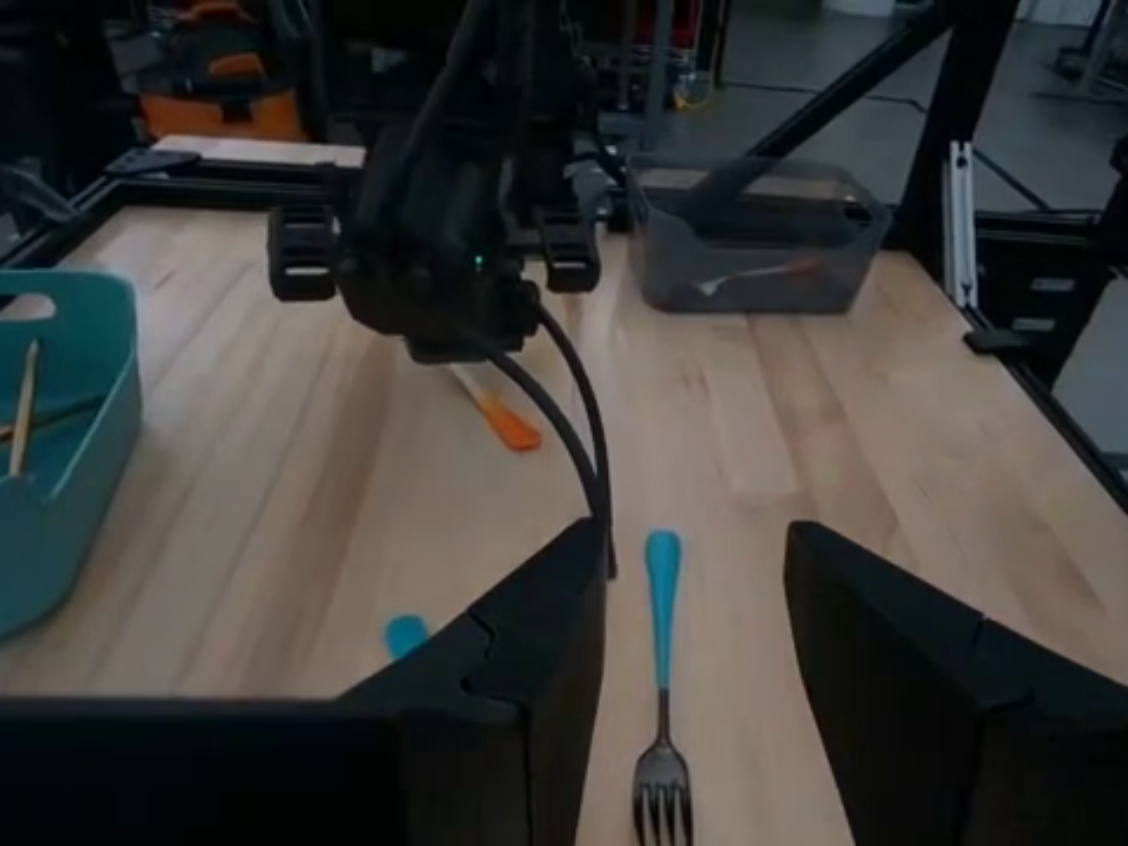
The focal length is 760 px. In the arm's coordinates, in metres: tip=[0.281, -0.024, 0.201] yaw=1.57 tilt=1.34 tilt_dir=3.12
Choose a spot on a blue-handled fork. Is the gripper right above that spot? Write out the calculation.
Blue-handled fork: pixel (659, 682)
Going straight down, the gripper lands: below the picture
Error right in the picture ≈ 0.016 m
Error up in the picture ≈ 0.135 m
Picture right, in the arm's axes = (cos(yaw), sin(yaw)) = (cos(1.57), sin(1.57)) = (0.001, 1.000)
Picture up, in the arm's axes = (-sin(yaw), cos(yaw)) = (-1.000, 0.001)
Move = error right × picture right + error up × picture up = 0.016 × (0.001, 1.000) + 0.135 × (-1.000, 0.001) = (-0.135, 0.016) m
Target = tip + move = (0.281, -0.024) + (-0.135, 0.016) = (0.146, -0.008) m
Distance to move = √((-0.135)² + 0.016²) = 0.136 m
Lined up (within 0.02 m)? 0.136 ≥ 0.02, so no
